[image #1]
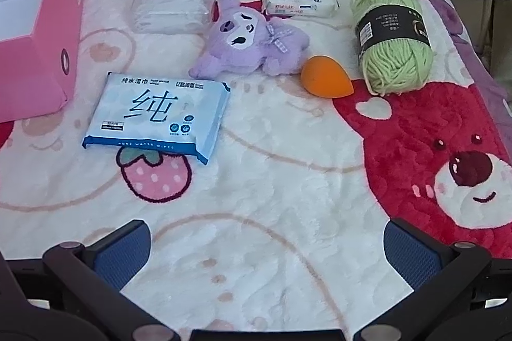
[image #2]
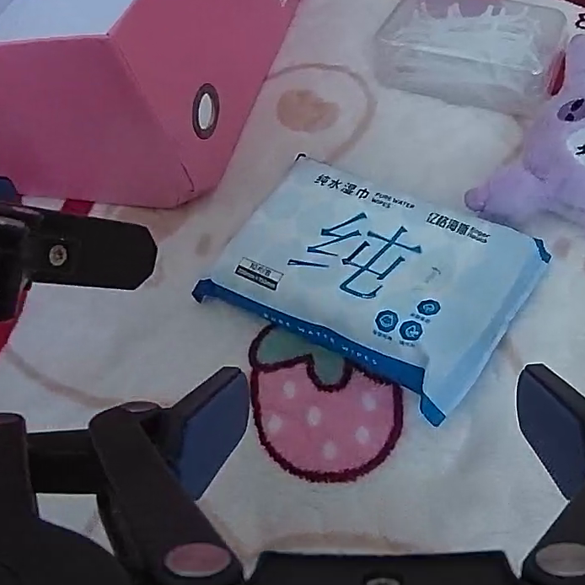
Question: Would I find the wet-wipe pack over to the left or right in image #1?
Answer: left

